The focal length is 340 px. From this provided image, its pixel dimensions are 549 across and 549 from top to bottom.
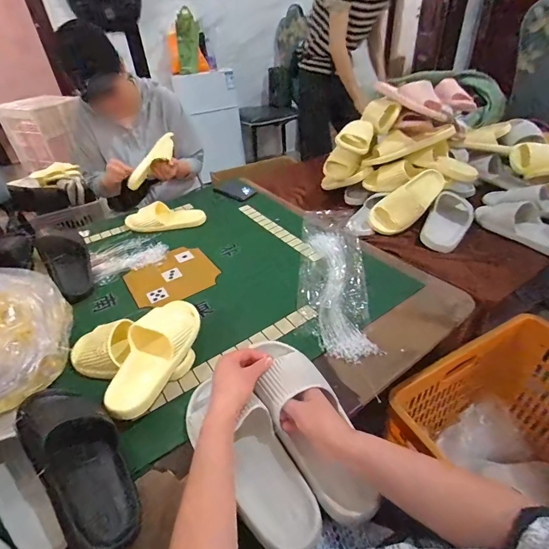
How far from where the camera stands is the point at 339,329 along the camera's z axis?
0.655 m

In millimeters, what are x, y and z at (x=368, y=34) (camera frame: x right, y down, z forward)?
(453, -1158, 1618)

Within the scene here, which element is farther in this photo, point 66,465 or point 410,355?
point 410,355

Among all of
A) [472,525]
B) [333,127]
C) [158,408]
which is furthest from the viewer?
[333,127]

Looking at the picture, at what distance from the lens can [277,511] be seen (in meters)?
0.418

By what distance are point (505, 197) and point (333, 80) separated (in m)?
0.968

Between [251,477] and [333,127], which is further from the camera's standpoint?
[333,127]

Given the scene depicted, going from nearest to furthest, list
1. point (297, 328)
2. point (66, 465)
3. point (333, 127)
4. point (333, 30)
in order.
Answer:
1. point (66, 465)
2. point (297, 328)
3. point (333, 30)
4. point (333, 127)

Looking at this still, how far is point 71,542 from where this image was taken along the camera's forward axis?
39.6cm

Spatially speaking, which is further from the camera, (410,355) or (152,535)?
(410,355)

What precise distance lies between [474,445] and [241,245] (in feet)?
2.776

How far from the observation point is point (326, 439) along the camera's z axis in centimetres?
42.4

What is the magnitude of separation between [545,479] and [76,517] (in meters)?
1.050

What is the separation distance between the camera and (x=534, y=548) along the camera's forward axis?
0.317 metres

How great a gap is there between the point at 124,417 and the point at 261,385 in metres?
0.225

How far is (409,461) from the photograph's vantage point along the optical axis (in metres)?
0.404

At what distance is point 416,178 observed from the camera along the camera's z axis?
95.1 cm

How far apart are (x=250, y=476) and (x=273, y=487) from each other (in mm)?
33

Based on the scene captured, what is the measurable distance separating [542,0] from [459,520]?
2.414 metres

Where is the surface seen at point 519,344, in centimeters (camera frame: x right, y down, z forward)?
(63.9, 18.3, 87.7)

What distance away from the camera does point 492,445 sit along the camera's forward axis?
911 mm

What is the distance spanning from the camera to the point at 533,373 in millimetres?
886

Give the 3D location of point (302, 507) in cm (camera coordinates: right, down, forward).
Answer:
(3.6, 29.5, 42.5)
